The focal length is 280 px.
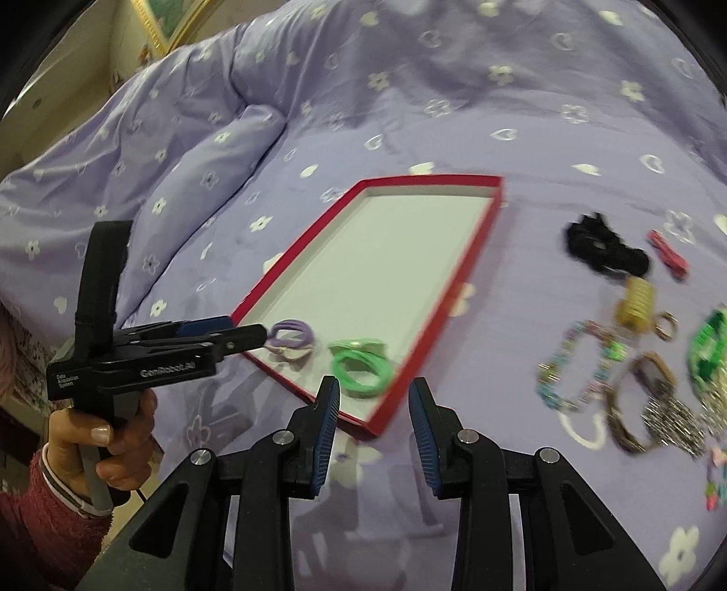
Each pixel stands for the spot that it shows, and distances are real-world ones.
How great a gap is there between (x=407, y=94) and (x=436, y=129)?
110 millimetres

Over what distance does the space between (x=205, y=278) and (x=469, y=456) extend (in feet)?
1.517

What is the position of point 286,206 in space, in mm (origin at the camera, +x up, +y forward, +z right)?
(182, 447, -144)

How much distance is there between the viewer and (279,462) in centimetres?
6.6

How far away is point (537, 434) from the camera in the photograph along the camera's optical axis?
0.130 meters

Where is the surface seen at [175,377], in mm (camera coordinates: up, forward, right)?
(-36, 123, -106)

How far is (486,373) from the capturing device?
0.169 meters

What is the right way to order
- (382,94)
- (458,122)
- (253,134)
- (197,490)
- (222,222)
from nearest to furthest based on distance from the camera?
1. (197,490)
2. (458,122)
3. (382,94)
4. (222,222)
5. (253,134)

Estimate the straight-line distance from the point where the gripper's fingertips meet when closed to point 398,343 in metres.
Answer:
0.085

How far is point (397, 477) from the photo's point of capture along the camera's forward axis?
0.131 m

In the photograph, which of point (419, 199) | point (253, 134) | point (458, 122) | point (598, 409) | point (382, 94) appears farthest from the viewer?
point (253, 134)

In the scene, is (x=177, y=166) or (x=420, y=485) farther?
(x=177, y=166)

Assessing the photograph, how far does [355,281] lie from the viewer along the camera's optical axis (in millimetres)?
279

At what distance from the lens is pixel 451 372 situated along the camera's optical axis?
0.178 meters

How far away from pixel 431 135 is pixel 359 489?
48.0cm

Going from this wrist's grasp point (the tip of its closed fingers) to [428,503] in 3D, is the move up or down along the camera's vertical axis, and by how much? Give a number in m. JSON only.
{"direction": "down", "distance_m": 0.061}

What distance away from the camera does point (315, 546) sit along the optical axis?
116 millimetres

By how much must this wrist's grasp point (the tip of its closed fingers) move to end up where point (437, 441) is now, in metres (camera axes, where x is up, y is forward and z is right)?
(-0.004, -0.051, 0.020)

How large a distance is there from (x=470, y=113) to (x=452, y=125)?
0.043 meters

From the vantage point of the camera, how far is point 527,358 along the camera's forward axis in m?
0.163

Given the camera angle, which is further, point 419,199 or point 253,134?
point 253,134

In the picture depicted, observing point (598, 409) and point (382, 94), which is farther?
point (382, 94)

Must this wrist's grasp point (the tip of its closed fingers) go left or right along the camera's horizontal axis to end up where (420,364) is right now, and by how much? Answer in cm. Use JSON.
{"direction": "right", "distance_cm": 3.3}

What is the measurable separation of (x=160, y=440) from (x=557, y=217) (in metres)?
0.496

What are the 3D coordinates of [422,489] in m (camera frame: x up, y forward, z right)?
(-0.093, 0.123, 0.028)

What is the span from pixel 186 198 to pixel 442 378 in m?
0.666

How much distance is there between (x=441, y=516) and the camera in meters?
0.110
